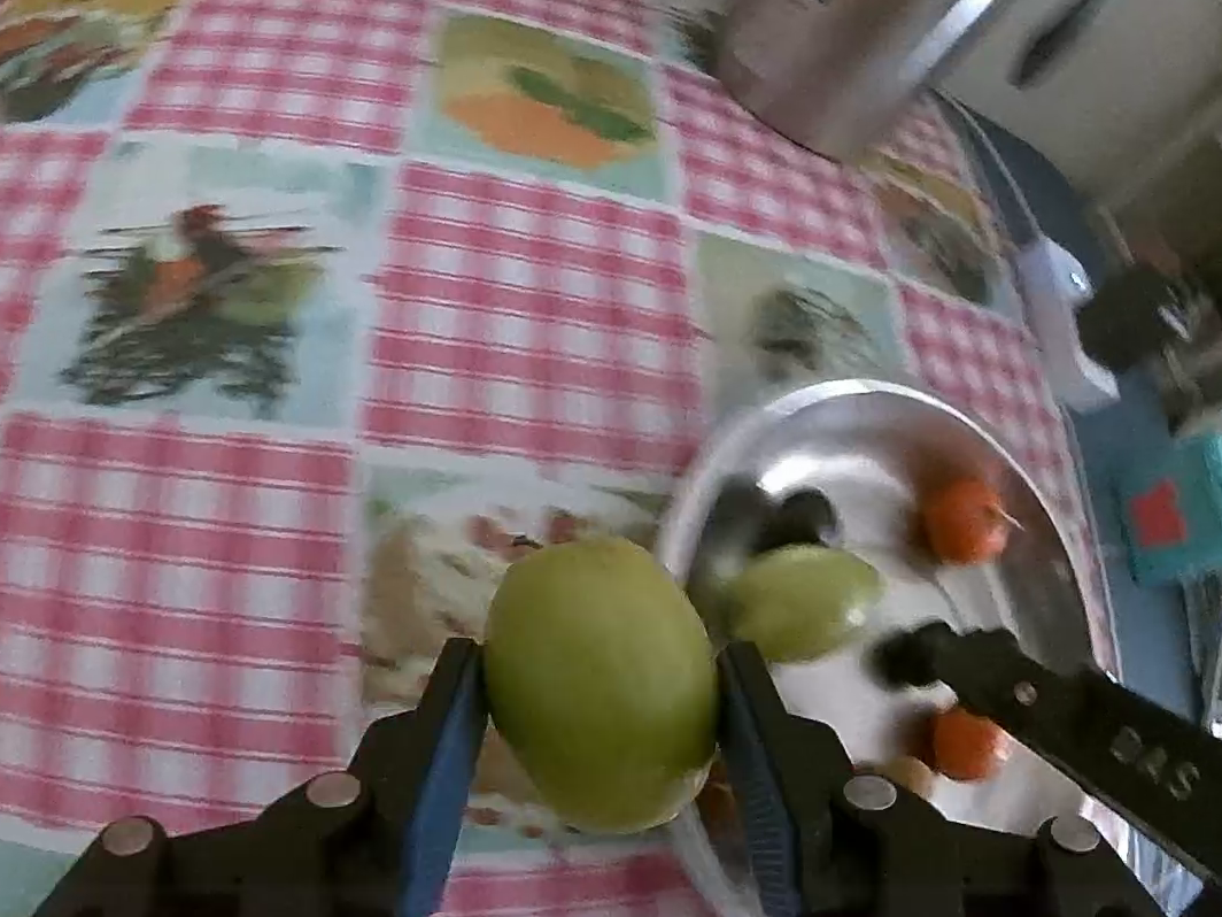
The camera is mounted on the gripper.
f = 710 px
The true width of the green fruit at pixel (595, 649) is three centimetres.
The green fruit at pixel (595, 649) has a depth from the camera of ten centimetres.
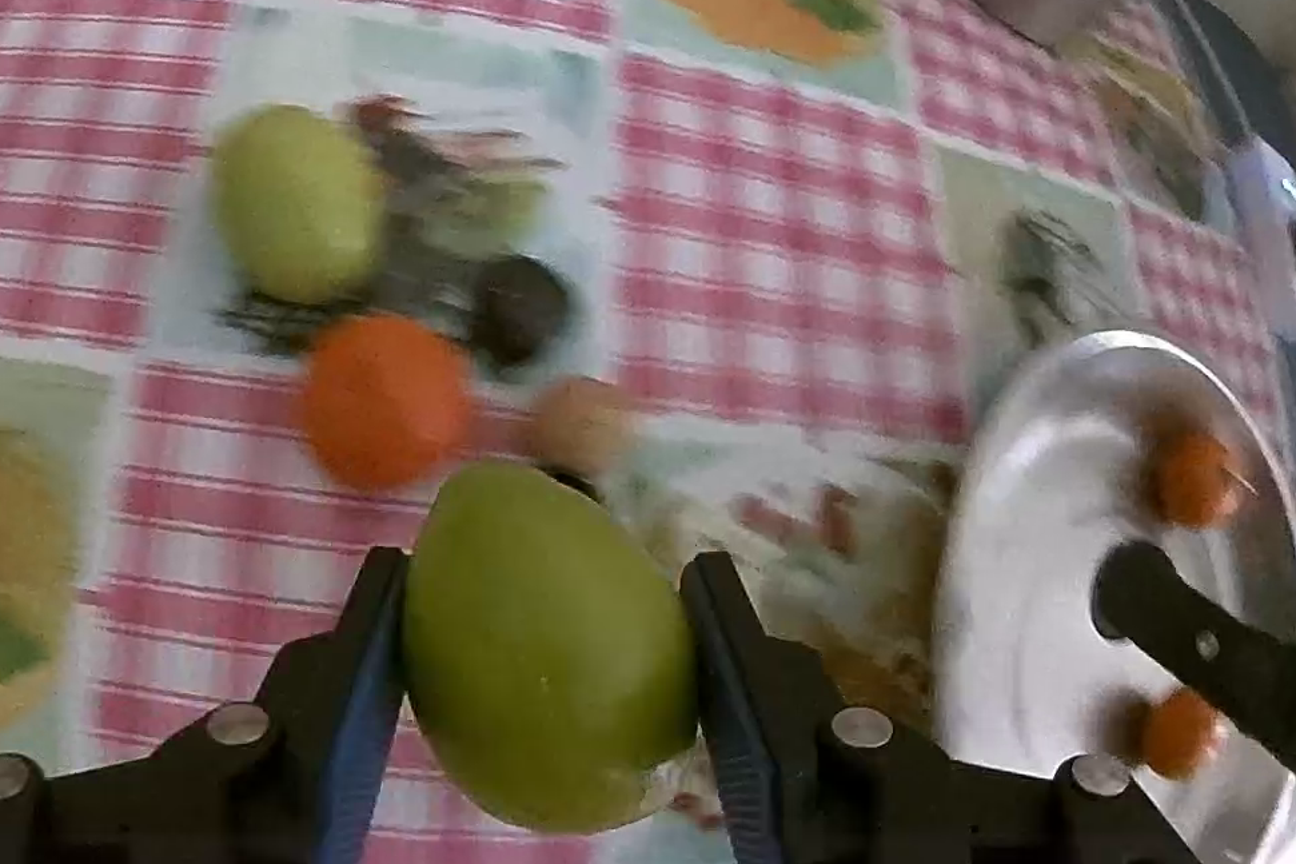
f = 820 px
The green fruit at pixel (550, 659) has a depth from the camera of nine centimetres.
